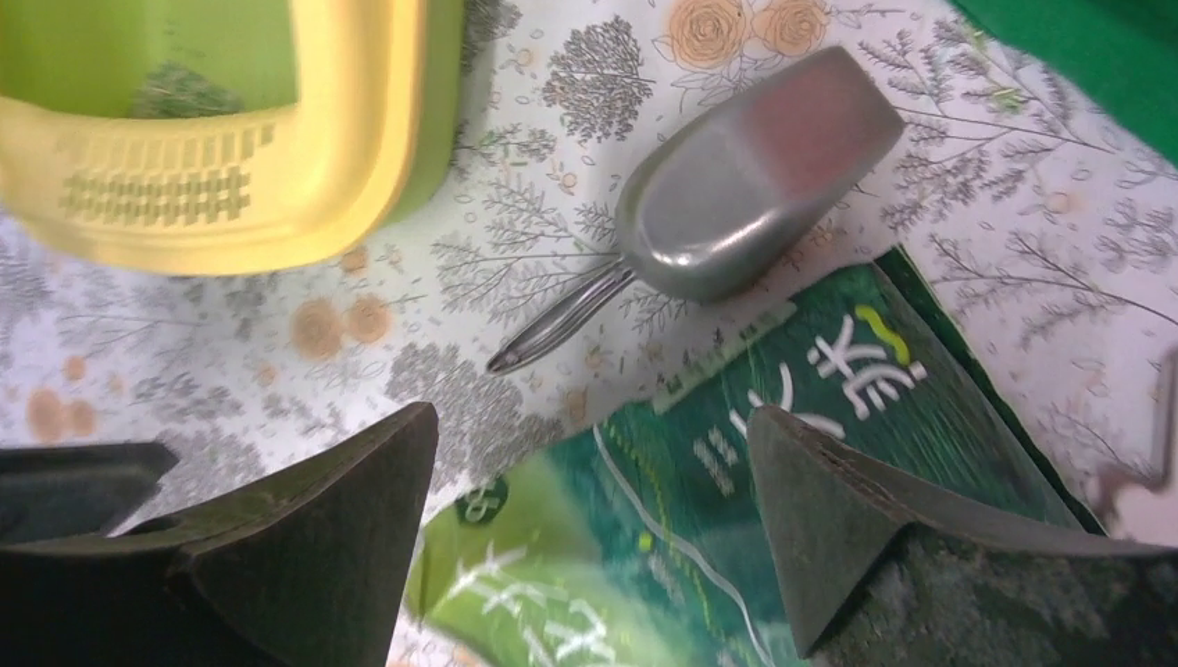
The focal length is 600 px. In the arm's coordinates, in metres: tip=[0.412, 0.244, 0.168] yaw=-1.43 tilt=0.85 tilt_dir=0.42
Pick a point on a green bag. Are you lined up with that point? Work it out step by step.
Green bag: pixel (595, 563)
Going straight down, the gripper lands at: (695, 355)
Offset right in the picture ≈ -0.024 m
Offset up in the picture ≈ -0.072 m
Picture right, in the arm's axes = (cos(yaw), sin(yaw)) = (cos(-1.43), sin(-1.43)) = (0.140, -0.990)
Picture up, in the arm's axes = (-sin(yaw), cos(yaw)) = (0.990, 0.140)
Move = offset right × picture right + offset up × picture up = -0.024 × (0.140, -0.990) + (-0.072) × (0.990, 0.140) = (-0.075, 0.014) m
Goal = tip + move = (0.412, 0.244) + (-0.075, 0.014) = (0.337, 0.258) m
Length of the move = √((-0.075)² + 0.014²) = 0.076 m
Lined up (within 0.02 m)? 0.076 ≥ 0.02, so no
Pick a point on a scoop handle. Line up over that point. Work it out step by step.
Scoop handle: pixel (566, 316)
Going straight down, the gripper lands at: (695, 355)
Offset right in the picture ≈ -0.071 m
Offset up in the picture ≈ 0.020 m
Picture right, in the arm's axes = (cos(yaw), sin(yaw)) = (cos(-1.43), sin(-1.43)) = (0.140, -0.990)
Picture up, in the arm's axes = (-sin(yaw), cos(yaw)) = (0.990, 0.140)
Move = offset right × picture right + offset up × picture up = -0.071 × (0.140, -0.990) + 0.020 × (0.990, 0.140) = (0.010, 0.073) m
Goal = tip + move = (0.412, 0.244) + (0.010, 0.073) = (0.422, 0.317) m
Length of the move = √(0.010² + 0.073²) = 0.074 m
Lined up to begin with (within 0.02 m)? 0.074 ≥ 0.02, so no
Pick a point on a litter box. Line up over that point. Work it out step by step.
Litter box: pixel (227, 128)
Going straight down, the gripper lands at: (695, 355)
Offset right in the picture ≈ -0.205 m
Offset up in the picture ≈ 0.111 m
Picture right, in the arm's axes = (cos(yaw), sin(yaw)) = (cos(-1.43), sin(-1.43)) = (0.140, -0.990)
Picture up, in the arm's axes = (-sin(yaw), cos(yaw)) = (0.990, 0.140)
Move = offset right × picture right + offset up × picture up = -0.205 × (0.140, -0.990) + 0.111 × (0.990, 0.140) = (0.081, 0.218) m
Goal = tip + move = (0.412, 0.244) + (0.081, 0.218) = (0.493, 0.462) m
Length of the move = √(0.081² + 0.218²) = 0.233 m
Lined up to begin with (within 0.02 m)? 0.233 ≥ 0.02, so no
